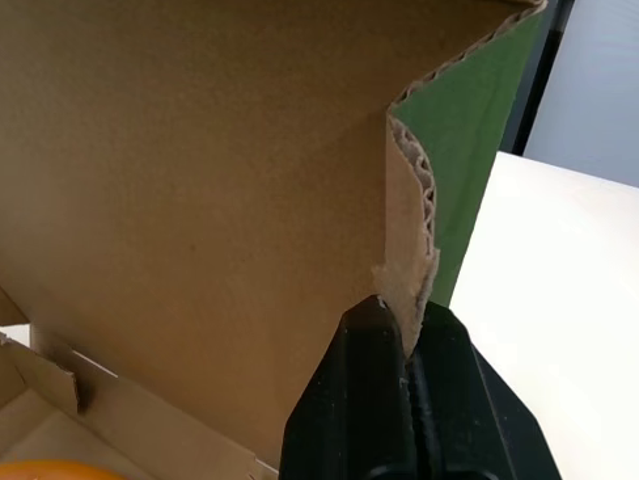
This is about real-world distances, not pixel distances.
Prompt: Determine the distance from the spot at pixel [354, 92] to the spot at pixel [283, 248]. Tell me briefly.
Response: About 4.5 centimetres, straight-line.

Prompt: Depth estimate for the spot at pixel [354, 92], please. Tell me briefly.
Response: Close to 8.8 centimetres.

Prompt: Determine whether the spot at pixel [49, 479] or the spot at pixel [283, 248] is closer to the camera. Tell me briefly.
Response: The spot at pixel [283, 248] is the nearer one.

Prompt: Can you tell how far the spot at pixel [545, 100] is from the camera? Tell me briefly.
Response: I'd say 81.7 centimetres.

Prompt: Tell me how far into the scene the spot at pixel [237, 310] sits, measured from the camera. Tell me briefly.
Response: Close to 15.5 centimetres.

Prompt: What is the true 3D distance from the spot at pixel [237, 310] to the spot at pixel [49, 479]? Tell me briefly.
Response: approx 14.7 centimetres

